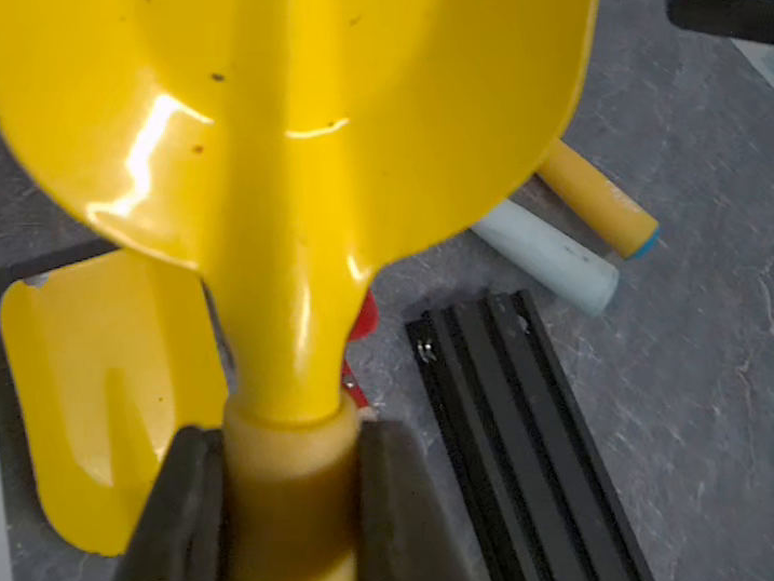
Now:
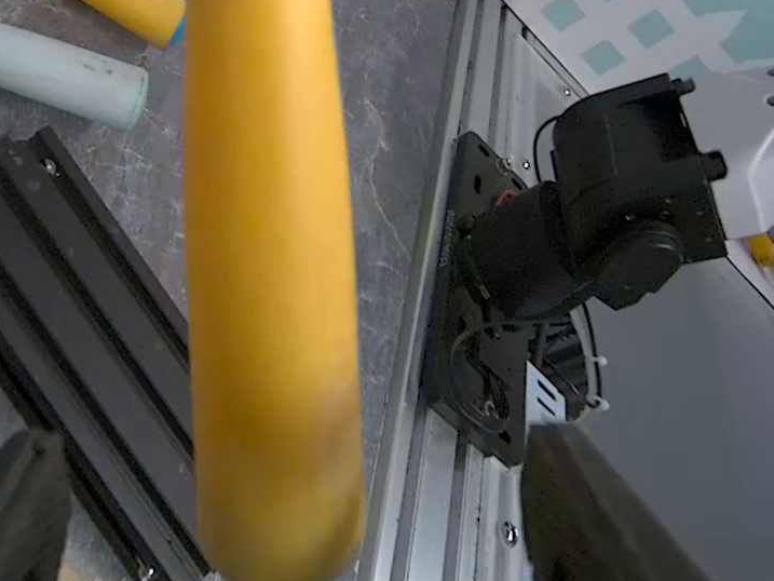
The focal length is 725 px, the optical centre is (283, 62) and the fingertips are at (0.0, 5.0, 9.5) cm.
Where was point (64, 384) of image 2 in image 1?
[517, 515]
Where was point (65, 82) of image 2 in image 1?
[547, 257]
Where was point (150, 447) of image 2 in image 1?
out of view
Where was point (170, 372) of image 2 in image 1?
[600, 548]
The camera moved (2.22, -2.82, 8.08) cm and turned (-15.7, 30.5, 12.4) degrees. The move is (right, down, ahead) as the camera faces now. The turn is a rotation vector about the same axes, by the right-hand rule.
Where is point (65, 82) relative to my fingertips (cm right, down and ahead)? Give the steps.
Match in image 1: (547, 257)
Lens distortion: small
Without the rotation = (547, 257) rotated by (15.7, -30.5, -12.4) degrees = (159, 31)
Shift in x = 159 - 65 = 94 px
Pixels from centre = 159 - 283 = -124 px
Depth = (focal length * move right - pixels from centre * move ahead) / shift = (725 * 2.22 - (-124) * 8.08) / 94 = (1609.5 - (-1001.92)) / 94 = 2611.42 / 94 = 27.8 cm
Right of the camera = (x - centre x) * depth / focal length = (65 - 283) * 27.8 / 725 = -8.4 cm
Down from the camera = (y - centre y) * depth / focal length = (82 - 62) * 27.8 / 725 = 0.8 cm
Offset = (right, down, depth) - fingertips = (-8.4, 0.8, 27.8) - (0.0, 5.0, 9.5) = (-8.4, -4.2, 18.3) cm
Between the fingers? no
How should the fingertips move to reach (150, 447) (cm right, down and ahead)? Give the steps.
Match in image 1: out of view, so can't triangulate
Depth: about 24.4 cm
Right of the camera: about -4.5 cm
Down from the camera: about 12.2 cm
Offset = (right, down, depth) - fingertips = (-4.5, 12.2, 24.4) - (0.0, 5.0, 9.5) = (-4.5, 7.2, 14.9) cm
Between the fingers? no
